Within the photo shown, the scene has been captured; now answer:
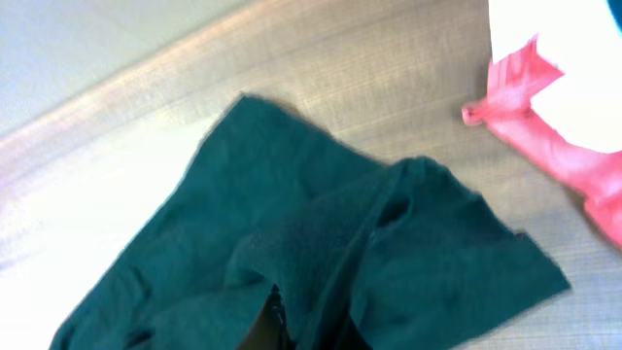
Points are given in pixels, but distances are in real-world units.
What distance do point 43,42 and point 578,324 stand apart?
0.611 meters

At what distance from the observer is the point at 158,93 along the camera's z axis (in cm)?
43.2

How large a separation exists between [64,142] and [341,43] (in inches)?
17.93

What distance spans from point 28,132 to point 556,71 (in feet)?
2.404

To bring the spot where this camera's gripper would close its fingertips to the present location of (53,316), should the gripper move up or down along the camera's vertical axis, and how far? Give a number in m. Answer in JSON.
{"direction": "down", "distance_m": 0.153}

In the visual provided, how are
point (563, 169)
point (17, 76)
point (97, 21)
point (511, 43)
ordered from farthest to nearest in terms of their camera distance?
point (17, 76) → point (97, 21) → point (511, 43) → point (563, 169)

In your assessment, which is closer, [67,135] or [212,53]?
[212,53]

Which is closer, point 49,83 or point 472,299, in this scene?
point 472,299

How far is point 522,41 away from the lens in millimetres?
257

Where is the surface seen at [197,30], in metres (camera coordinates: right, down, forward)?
(-0.150, -0.195, 0.425)

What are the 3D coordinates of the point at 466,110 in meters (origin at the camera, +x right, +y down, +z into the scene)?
(0.135, -0.055, 0.269)

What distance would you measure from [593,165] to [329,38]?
26.2cm

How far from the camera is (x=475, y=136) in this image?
271mm

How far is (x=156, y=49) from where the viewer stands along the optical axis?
44.3 centimetres

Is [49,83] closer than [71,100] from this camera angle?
Yes

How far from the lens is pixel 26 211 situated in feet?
1.603

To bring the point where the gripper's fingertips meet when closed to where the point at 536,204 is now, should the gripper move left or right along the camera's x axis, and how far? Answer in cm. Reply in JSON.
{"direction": "right", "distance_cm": 17.9}

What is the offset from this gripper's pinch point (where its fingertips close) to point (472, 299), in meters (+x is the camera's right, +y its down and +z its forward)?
(0.127, 0.062, 0.146)

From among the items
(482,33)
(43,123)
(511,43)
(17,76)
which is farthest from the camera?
(43,123)

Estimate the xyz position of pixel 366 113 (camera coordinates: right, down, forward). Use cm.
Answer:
(5.8, -6.0, 31.2)

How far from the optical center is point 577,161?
0.748ft

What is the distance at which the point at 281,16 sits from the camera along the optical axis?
0.381 metres

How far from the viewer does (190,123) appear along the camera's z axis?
1.304 ft

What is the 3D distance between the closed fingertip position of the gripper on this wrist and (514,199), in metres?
0.227

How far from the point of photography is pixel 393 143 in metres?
0.296

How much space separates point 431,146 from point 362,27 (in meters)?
0.152

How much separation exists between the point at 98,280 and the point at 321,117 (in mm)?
344
